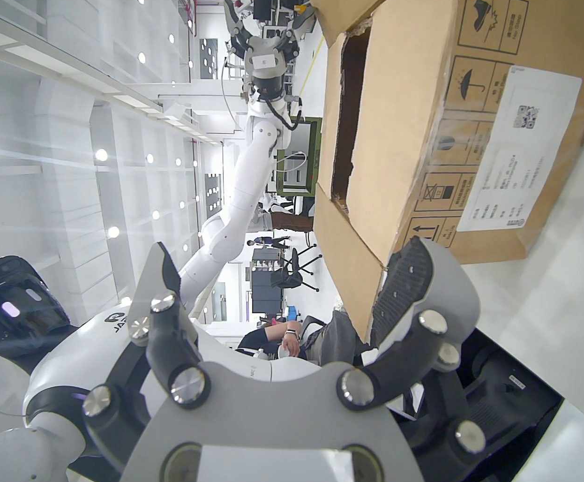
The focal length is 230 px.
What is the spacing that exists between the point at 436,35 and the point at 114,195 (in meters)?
5.873

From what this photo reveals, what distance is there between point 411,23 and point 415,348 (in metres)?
0.212

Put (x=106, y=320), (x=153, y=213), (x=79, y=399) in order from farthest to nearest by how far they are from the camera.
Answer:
1. (x=153, y=213)
2. (x=106, y=320)
3. (x=79, y=399)

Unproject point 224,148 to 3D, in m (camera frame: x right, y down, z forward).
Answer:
(-2.179, -2.888, 6.856)

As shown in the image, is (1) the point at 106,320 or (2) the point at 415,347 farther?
(1) the point at 106,320

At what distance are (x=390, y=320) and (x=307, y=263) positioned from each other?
391.4 cm

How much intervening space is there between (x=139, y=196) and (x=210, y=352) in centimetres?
589.9

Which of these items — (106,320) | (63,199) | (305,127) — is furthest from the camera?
(63,199)

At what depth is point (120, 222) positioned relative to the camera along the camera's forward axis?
15.127ft

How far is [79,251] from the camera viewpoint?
381.8 cm

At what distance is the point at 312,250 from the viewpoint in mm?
3968

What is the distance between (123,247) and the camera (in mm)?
4695

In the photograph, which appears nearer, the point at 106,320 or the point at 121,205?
the point at 106,320

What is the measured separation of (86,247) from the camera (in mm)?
3941

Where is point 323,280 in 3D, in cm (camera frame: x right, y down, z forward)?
(43.0, 57.9, 332.2)

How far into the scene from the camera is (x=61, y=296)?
357.7 cm

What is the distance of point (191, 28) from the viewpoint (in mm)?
5938

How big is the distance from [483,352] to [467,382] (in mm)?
122

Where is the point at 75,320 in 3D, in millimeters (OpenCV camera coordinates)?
(-3981, 1470, 3786)

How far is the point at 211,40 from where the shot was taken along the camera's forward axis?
6021mm

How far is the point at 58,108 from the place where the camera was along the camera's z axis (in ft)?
10.800

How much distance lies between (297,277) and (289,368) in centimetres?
333.2

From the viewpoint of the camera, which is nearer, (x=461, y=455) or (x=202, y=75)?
(x=461, y=455)
